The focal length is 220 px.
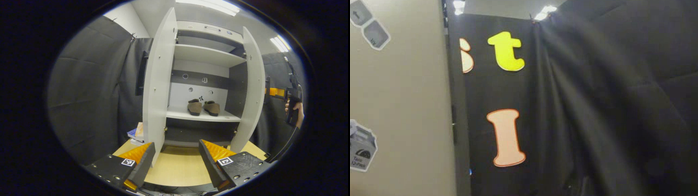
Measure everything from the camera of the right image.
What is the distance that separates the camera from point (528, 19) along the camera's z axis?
147.4 centimetres

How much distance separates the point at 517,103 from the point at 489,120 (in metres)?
0.200

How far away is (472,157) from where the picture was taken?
91.6 cm

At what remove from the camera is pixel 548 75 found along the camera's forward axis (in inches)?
49.29

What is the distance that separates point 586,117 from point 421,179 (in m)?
0.864

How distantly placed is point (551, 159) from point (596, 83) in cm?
48.3

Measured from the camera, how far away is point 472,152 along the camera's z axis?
0.923m

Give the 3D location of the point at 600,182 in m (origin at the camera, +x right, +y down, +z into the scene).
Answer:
(0.369, 0.383, 0.841)

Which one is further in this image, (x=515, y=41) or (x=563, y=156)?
(x=515, y=41)

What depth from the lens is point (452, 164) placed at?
26.9 cm

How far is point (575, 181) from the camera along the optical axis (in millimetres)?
1003

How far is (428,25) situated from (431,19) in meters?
0.013

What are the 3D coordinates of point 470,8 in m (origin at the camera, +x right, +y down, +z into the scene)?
(-0.330, -0.743, 1.433)

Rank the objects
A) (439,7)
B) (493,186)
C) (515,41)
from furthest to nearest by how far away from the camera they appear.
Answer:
(515,41) → (493,186) → (439,7)

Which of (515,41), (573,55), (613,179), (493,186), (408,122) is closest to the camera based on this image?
(408,122)

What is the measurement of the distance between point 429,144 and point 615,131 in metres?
0.766

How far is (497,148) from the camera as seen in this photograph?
995 mm

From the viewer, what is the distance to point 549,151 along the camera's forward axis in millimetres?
1110

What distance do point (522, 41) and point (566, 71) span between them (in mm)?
384

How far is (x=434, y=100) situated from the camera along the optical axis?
260 mm

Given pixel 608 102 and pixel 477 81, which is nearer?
pixel 608 102

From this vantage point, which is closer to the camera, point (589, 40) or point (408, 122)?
point (408, 122)

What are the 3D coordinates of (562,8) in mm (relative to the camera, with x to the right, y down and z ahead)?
(270, -562, 1142)
